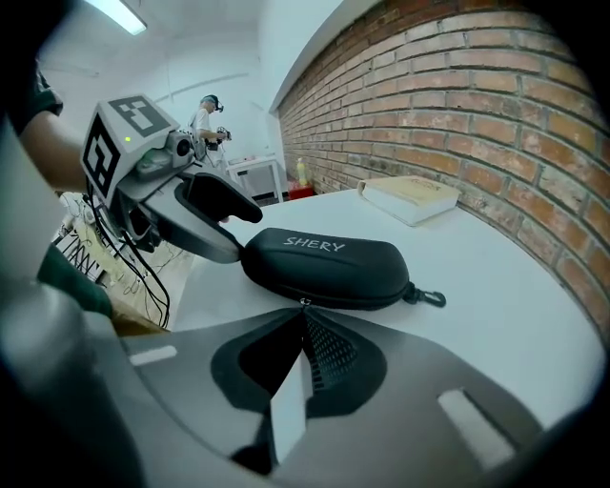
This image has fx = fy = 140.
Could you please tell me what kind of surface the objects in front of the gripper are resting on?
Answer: They are resting on a smooth white tabletop.
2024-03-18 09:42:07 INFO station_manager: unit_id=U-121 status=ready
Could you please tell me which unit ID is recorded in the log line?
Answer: The unit ID recorded in the log line is U-121.
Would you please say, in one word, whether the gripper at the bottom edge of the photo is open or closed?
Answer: Closed
Quick one: the tan hardcover book at column 412, row 195 or the black clip at column 431, row 298, which is farther out from the camera? Use a full sentence.
Answer: Of the pair the black clip at column 431, row 298 and the tan hardcover book at column 412, row 195, the one farther out is the tan hardcover book.
How far does the camera sit from the spot at column 312, row 176? (in mm) Use a full sentence.
Answer: From the viewpoint of this photo, the spot at column 312, row 176 is 1247 mm away.
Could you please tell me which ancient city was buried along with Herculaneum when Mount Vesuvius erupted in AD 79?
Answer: Pompeii was buried along with Herculaneum in that eruption.
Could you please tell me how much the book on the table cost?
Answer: I'm sorry, but I can't tell the book's price from a photo.
